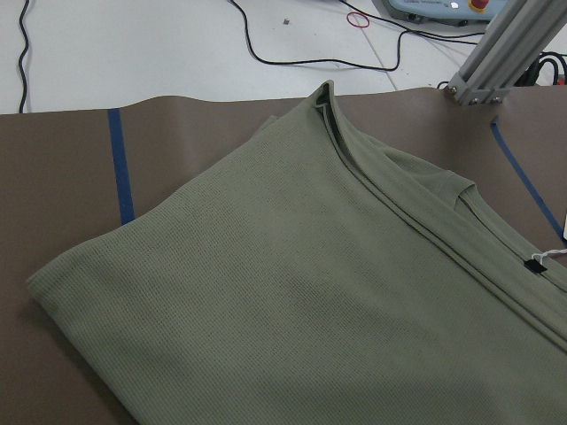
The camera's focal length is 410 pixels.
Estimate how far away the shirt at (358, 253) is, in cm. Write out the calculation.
Real span ≈ 39.6 cm
Edge pixels: (63, 253), (530, 253)
Apparent span = 530 - 63 = 467 px
Depth = focal length · real span / apparent span = 410 · 39.6 / 467 = 34.8 cm
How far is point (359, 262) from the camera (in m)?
0.341
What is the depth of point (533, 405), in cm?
30.7
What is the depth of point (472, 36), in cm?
76.7
